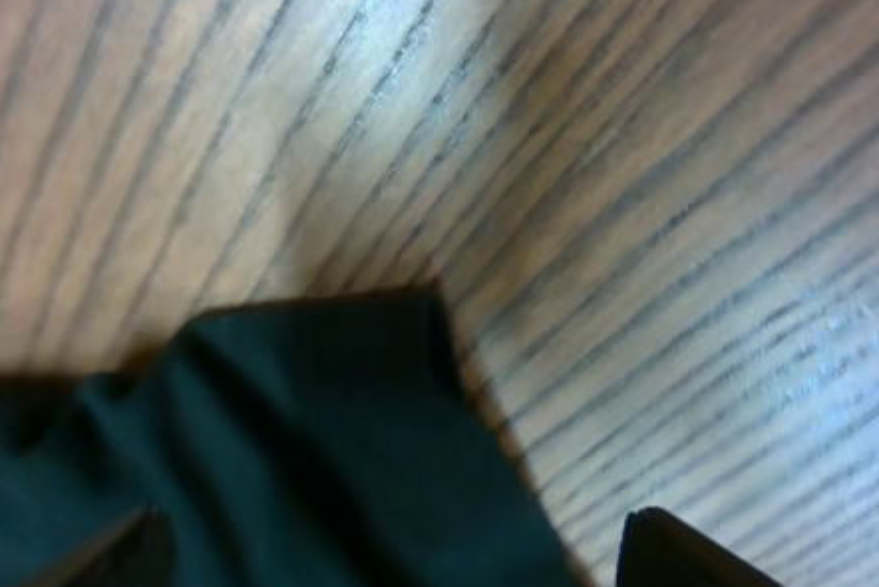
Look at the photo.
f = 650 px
Judging by the wrist camera, the tool tip reaches alignment with the black fabric at pixel (368, 546) by moving down.
Counting only the direction the gripper points, the black fabric at pixel (368, 546) is ahead of the jaw tips by 4 cm.
